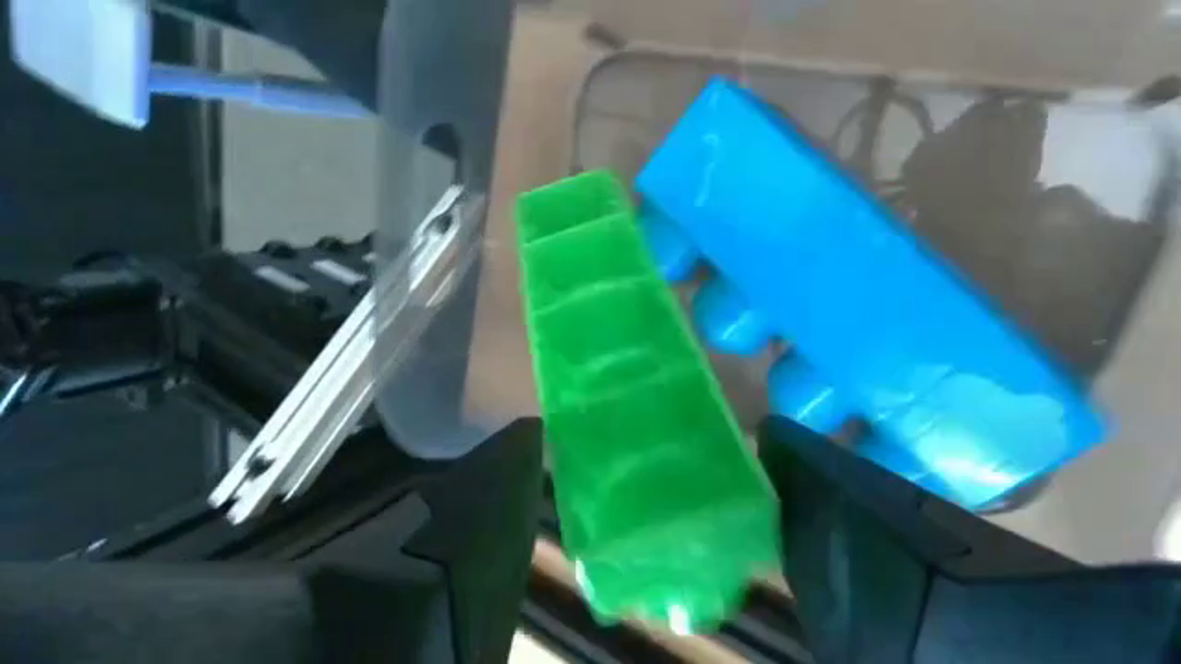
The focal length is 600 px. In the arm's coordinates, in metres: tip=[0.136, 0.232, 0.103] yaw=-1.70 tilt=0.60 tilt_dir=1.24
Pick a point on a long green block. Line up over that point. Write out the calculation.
Long green block: pixel (637, 425)
Where the gripper would land: (652, 438)
Offset right in the picture: about 0.001 m
Offset up in the picture: about 0.006 m
Picture right, in the arm's axes = (cos(yaw), sin(yaw)) = (cos(-1.70), sin(-1.70)) = (-0.129, -0.992)
Picture up, in the arm's axes = (-sin(yaw), cos(yaw)) = (0.992, -0.129)
Move = offset right * picture right + offset up * picture up = 0.001 * (-0.129, -0.992) + 0.006 * (0.992, -0.129) = (0.006, -0.002) m
Goal = tip + move = (0.136, 0.232) + (0.006, -0.002) = (0.142, 0.230) m
Distance to move = sqrt(0.006^2 + (-0.002)^2) = 0.006 m
Already lined up (within 0.02 m)? 0.006 < 0.02, so yes
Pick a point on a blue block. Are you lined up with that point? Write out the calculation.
Blue block: pixel (868, 371)
Where the gripper would land: (652, 438)
Offset right in the picture: about 0.024 m
Offset up in the picture: about -0.001 m
Picture right, in the arm's axes = (cos(yaw), sin(yaw)) = (cos(-1.70), sin(-1.70)) = (-0.129, -0.992)
Picture up, in the arm's axes = (-sin(yaw), cos(yaw)) = (0.992, -0.129)
Move = offset right * picture right + offset up * picture up = 0.024 * (-0.129, -0.992) + (-0.001) * (0.992, -0.129) = (-0.004, -0.024) m
Goal = tip + move = (0.136, 0.232) + (-0.004, -0.024) = (0.132, 0.208) m
Distance to move = sqrt((-0.004)^2 + (-0.024)^2) = 0.024 m
Lined up (within 0.02 m)? 0.024 >= 0.02, so no
